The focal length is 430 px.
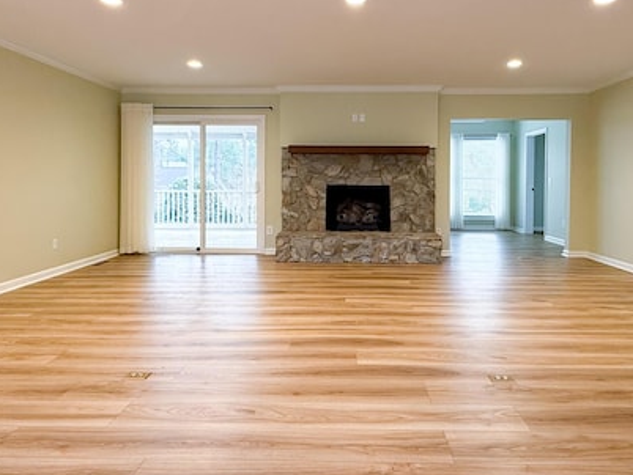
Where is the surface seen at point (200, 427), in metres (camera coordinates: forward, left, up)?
(1.98, 0.49, -0.80)

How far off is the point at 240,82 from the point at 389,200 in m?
2.66

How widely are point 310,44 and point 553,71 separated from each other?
3.03 m

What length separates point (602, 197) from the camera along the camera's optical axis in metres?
5.62

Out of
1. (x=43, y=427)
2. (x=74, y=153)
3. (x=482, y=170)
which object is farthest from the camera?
(x=482, y=170)

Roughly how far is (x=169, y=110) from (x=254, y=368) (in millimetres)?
4864

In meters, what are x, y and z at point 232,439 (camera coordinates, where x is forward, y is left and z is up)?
(1.89, 0.34, -0.81)

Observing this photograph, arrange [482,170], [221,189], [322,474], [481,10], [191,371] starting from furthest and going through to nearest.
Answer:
[482,170], [221,189], [481,10], [191,371], [322,474]

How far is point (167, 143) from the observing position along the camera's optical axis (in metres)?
6.45

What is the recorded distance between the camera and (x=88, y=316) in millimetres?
3562

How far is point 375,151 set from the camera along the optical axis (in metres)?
5.81

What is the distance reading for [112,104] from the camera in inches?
240

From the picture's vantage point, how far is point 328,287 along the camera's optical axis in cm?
446

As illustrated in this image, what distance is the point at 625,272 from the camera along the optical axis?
5040 mm

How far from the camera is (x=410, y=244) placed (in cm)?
567

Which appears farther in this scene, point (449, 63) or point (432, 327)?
point (449, 63)

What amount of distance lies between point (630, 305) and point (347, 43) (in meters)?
3.49

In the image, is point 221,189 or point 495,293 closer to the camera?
point 495,293

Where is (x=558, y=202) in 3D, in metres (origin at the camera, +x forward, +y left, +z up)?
(7.24, -4.25, 0.64)

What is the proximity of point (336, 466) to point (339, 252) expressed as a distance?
419cm

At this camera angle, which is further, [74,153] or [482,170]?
[482,170]

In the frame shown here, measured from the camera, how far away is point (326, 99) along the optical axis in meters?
5.95

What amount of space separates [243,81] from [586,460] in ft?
17.5
